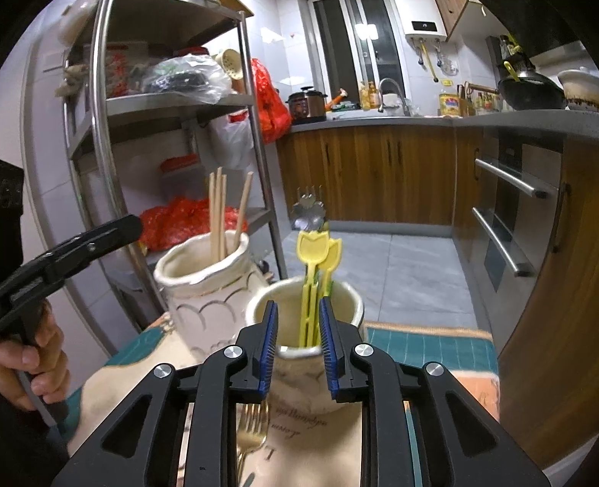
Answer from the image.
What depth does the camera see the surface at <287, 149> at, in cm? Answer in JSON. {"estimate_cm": 154.5}
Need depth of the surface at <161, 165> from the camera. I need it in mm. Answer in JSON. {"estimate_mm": 735}
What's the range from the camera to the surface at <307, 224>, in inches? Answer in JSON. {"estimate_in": 6.9}
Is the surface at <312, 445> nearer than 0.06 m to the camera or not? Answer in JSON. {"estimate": false}
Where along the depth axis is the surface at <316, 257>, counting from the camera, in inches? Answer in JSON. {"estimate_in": 6.8}
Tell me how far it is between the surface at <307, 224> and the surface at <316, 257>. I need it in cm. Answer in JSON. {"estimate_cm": 2.6}
